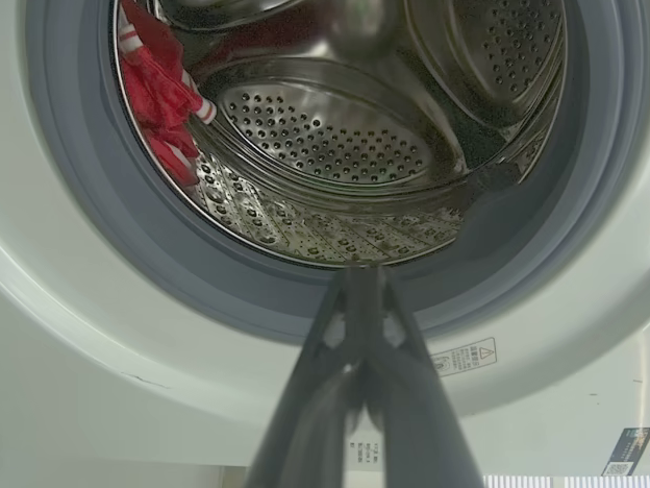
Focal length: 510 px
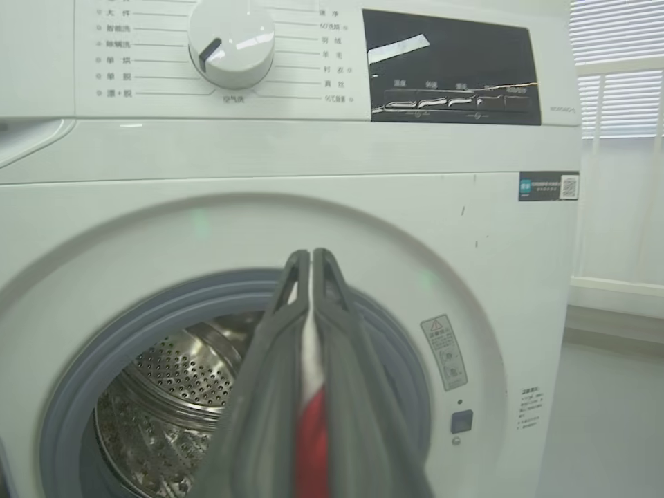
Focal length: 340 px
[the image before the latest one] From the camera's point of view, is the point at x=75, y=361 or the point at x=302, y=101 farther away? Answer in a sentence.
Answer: Of the point at x=302, y=101 and the point at x=75, y=361, the one sitting further away is the point at x=302, y=101.
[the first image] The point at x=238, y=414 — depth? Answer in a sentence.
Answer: In camera coordinates, the point at x=238, y=414 has a depth of 42.1cm.
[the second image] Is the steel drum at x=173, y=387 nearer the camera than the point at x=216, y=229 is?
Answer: no
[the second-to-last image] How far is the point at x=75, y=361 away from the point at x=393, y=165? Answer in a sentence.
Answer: The straight-line distance between the point at x=75, y=361 and the point at x=393, y=165 is 48.8cm.
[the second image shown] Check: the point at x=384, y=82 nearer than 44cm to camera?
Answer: yes
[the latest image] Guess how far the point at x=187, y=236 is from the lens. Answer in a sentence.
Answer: The z-distance from the camera to the point at x=187, y=236 is 24.5cm.
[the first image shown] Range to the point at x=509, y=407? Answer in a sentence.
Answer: The z-distance from the camera to the point at x=509, y=407 is 38.0cm.
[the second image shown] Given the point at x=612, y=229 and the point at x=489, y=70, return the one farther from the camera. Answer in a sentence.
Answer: Comparing how far the point at x=612, y=229 and the point at x=489, y=70 are from the camera, the farther is the point at x=612, y=229.
